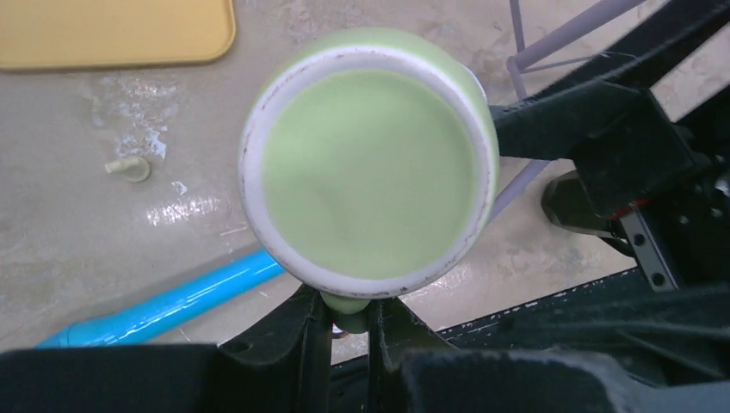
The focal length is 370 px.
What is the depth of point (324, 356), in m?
0.102
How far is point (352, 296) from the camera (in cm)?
9.2
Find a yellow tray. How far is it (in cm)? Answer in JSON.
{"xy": [62, 33], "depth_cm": 32.4}
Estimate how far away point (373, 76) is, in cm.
7.3
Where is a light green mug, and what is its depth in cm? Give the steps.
Pixel: (368, 161)
Edge pixels: (285, 267), (455, 59)
Apparent size = sqrt((455 - 285)^2 + (267 - 59)^2) = 269 px
Real size ≈ 6.2 cm
Distance from the camera = focal length * real size / apparent size = 370 * 6.2 / 269 = 8.5 cm
